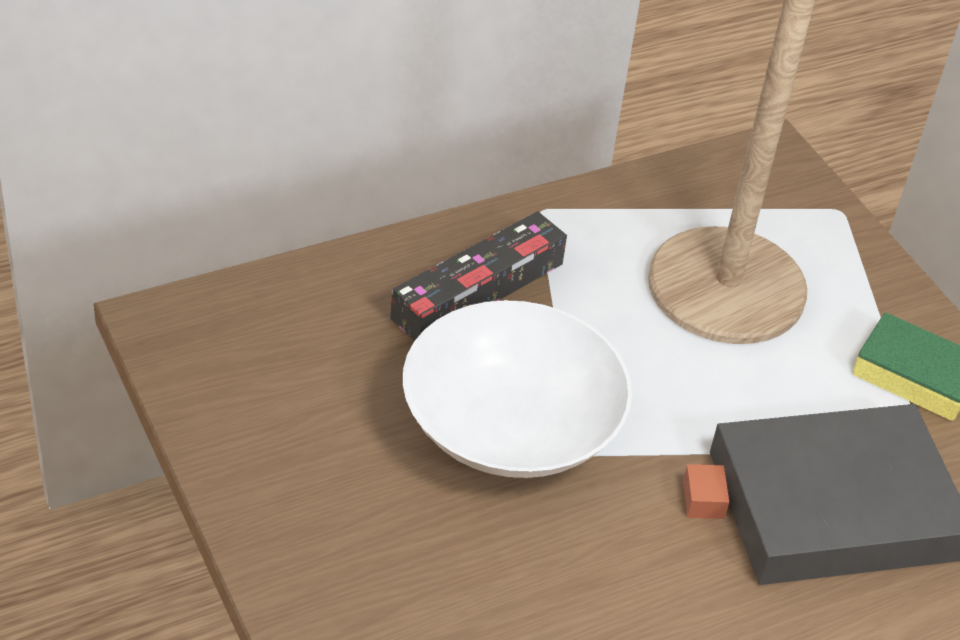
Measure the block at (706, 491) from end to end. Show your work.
Physical size ≈ 4.3 cm
Edge pixels: (706, 465), (706, 517)
Apparent size = 517 - 465 = 52 px
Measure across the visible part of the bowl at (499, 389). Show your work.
Physical size ≈ 18.6 cm
Edge pixels: (404, 389), (630, 389)
Apparent size = 630 - 404 = 226 px
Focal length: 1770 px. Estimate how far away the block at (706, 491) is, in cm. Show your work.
Distance = focal length × physical size / apparent size = 1770 × 4.3 / 52 = 146.4 cm
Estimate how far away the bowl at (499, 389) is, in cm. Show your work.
Distance = focal length × physical size / apparent size = 1770 × 18.6 / 226 = 145.7 cm
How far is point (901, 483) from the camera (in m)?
1.424
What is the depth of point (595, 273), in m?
1.622
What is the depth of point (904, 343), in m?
1.548
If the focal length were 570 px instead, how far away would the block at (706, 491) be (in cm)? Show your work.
Distance = focal length × physical size / apparent size = 570 × 4.3 / 52 = 47.1 cm
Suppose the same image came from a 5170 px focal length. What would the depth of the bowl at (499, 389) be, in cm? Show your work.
Distance = focal length × physical size / apparent size = 5170 × 18.6 / 226 = 425.5 cm
